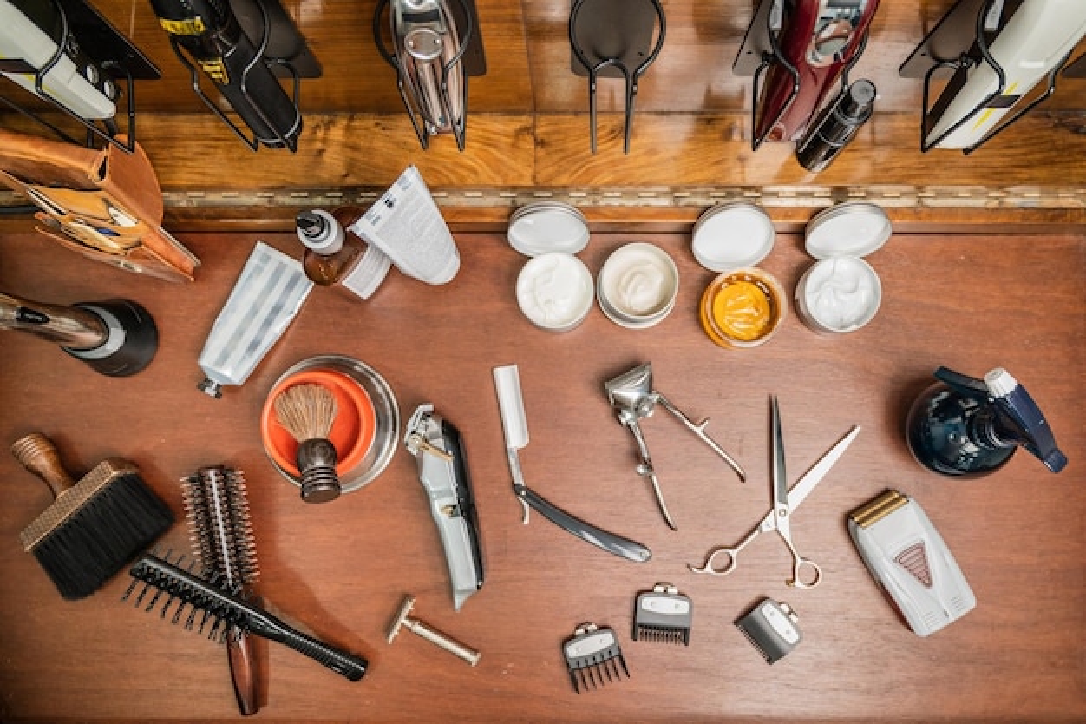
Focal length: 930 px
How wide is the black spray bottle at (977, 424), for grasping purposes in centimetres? Just about 8.5 cm.
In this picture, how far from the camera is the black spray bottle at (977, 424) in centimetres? Roughly 77.8 cm.
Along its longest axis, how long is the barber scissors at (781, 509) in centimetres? It measures roughly 17.4 cm.
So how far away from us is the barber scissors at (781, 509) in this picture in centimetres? That's 83.0 cm.
